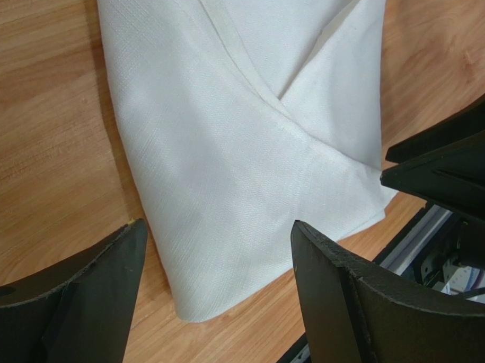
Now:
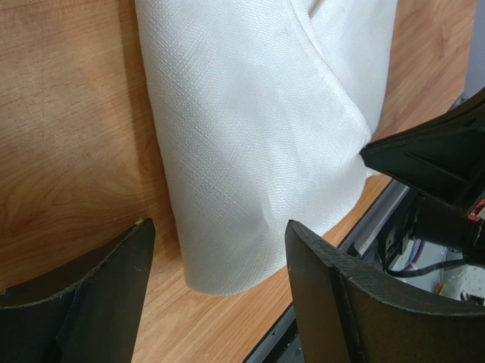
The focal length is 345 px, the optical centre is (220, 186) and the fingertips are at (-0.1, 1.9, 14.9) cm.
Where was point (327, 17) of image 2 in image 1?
[299, 92]
